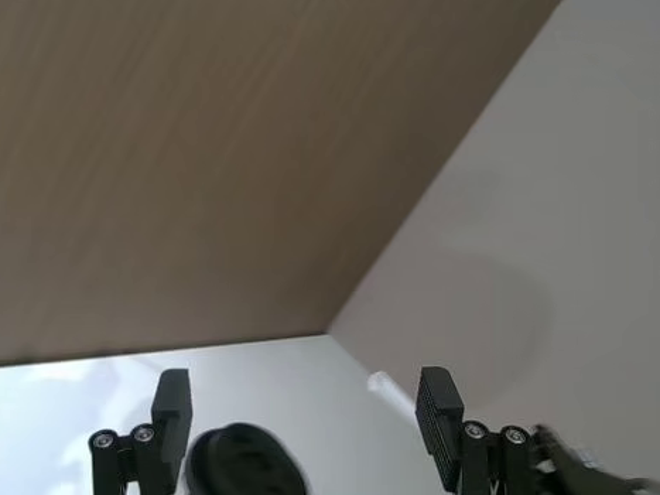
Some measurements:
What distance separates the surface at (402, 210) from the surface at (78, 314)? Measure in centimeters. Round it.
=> I'd say 44 cm.
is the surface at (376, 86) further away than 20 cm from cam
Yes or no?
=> Yes.
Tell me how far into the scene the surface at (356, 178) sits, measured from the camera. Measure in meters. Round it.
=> Looks like 0.62 m.
